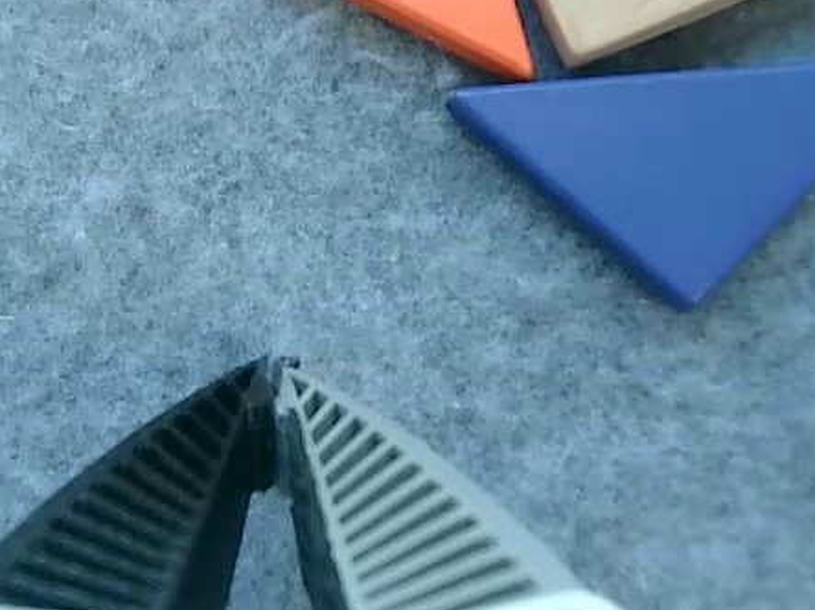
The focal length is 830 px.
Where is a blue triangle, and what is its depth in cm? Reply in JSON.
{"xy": [679, 166], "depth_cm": 12.0}
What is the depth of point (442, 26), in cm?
12.8
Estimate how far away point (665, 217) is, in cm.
12.0
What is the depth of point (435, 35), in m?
0.13
